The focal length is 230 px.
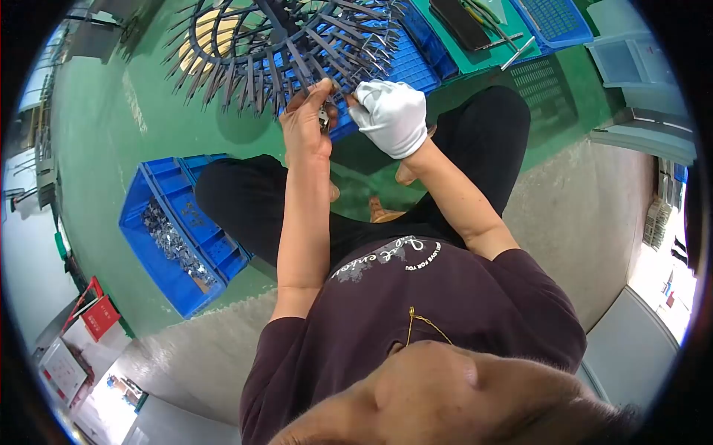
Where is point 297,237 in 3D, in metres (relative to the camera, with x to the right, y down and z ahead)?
(-0.080, 0.028, 0.321)

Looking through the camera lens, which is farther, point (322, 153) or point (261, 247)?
point (261, 247)

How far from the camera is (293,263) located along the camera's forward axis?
1.084 feet

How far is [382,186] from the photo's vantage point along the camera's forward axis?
80.5 centimetres

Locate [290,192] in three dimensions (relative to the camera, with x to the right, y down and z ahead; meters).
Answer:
(-0.084, -0.034, 0.299)

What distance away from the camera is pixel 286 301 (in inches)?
12.06

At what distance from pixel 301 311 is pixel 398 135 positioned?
0.845ft

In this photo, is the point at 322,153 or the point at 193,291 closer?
the point at 322,153

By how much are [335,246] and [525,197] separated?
87.3 cm

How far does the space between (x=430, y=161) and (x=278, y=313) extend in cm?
30.3

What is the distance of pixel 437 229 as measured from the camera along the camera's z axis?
40.9cm

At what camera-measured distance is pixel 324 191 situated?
0.308 meters

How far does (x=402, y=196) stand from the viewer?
812 mm

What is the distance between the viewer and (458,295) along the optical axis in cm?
20.7

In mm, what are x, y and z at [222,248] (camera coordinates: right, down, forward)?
(-349, 82, 538)

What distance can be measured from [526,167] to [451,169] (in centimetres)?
75.4

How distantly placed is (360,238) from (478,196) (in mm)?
230

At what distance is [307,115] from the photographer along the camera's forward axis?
256mm

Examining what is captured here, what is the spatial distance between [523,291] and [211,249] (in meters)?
0.639

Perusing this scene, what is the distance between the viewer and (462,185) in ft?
1.057
